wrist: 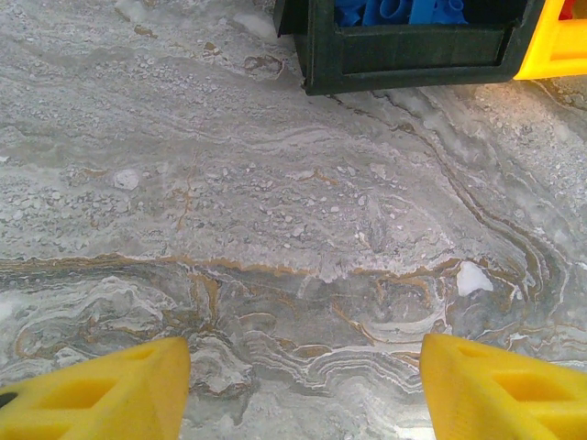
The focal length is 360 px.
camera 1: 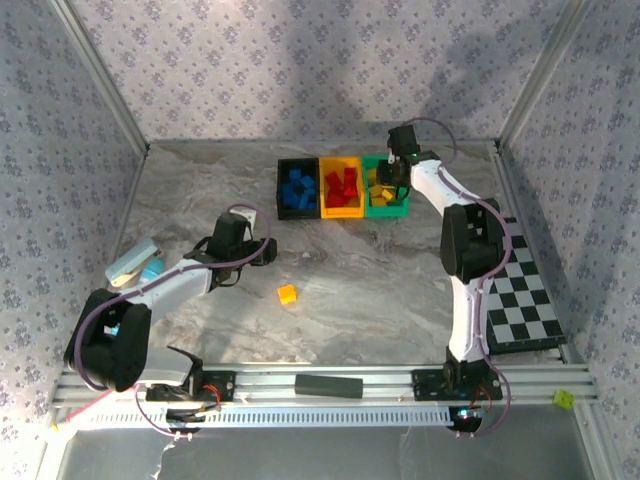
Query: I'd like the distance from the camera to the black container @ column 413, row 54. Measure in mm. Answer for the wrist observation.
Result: about 173 mm
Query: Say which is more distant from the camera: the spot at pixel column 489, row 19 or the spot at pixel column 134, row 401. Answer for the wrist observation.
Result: the spot at pixel column 489, row 19
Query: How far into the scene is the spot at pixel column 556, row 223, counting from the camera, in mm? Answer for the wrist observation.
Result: about 212 mm
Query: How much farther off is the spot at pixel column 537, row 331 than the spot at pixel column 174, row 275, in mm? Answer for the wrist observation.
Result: about 32 mm
